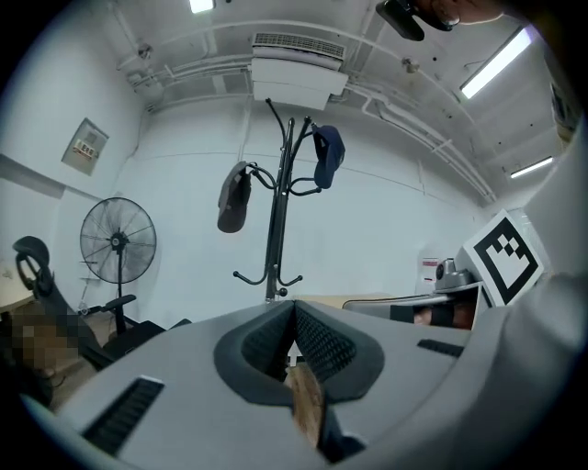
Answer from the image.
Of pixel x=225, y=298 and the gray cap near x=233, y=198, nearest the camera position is the gray cap near x=233, y=198.
